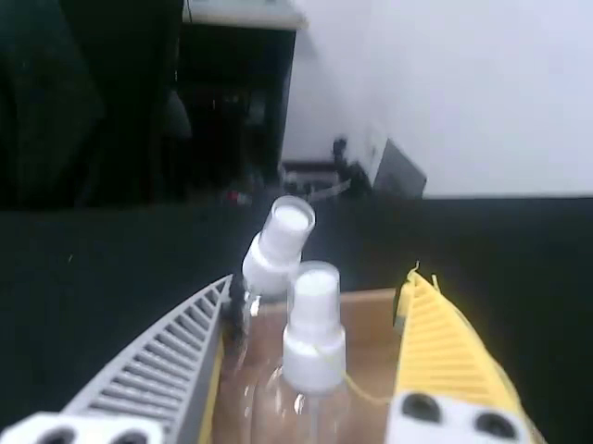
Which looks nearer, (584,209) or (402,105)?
(584,209)

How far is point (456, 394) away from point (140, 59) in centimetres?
56.4

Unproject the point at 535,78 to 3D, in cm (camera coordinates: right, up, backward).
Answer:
(45.5, 25.2, -77.2)

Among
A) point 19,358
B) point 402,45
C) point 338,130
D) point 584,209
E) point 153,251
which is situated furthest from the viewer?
point 338,130

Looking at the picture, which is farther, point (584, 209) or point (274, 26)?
point (274, 26)

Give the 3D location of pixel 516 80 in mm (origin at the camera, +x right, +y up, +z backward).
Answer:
(443, 261, -812)

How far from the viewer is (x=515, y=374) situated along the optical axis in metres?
0.298

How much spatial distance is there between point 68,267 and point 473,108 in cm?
88.2

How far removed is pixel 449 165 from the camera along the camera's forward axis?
102.7 centimetres

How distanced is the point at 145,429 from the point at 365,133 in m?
1.434

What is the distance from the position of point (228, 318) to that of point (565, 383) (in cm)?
29.1

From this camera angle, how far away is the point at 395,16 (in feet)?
3.912

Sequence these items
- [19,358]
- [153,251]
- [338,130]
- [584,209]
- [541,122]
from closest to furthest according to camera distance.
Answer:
[19,358]
[153,251]
[584,209]
[541,122]
[338,130]

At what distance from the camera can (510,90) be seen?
830 mm

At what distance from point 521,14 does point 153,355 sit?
0.928 meters

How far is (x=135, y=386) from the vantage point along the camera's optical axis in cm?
8.5

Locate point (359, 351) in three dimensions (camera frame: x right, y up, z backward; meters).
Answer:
(0.050, -0.092, -0.286)

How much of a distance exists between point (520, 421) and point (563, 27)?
2.760ft

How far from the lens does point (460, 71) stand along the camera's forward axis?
0.957 metres

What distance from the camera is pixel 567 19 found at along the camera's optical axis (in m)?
0.698

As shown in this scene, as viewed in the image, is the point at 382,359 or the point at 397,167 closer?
the point at 382,359

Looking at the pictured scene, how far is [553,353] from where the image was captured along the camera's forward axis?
0.315 m

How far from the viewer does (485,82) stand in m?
0.888
